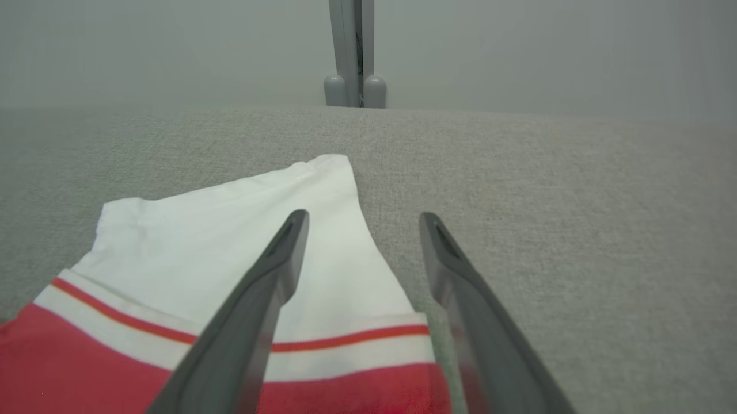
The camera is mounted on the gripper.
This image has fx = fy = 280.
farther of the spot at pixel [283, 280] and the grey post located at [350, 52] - the grey post located at [350, 52]
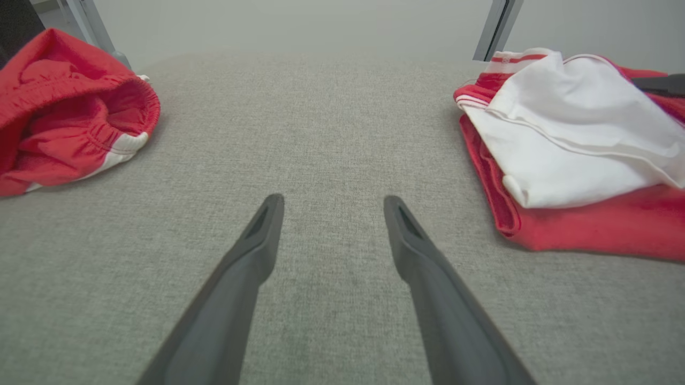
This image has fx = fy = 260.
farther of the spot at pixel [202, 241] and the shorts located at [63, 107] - the shorts located at [63, 107]
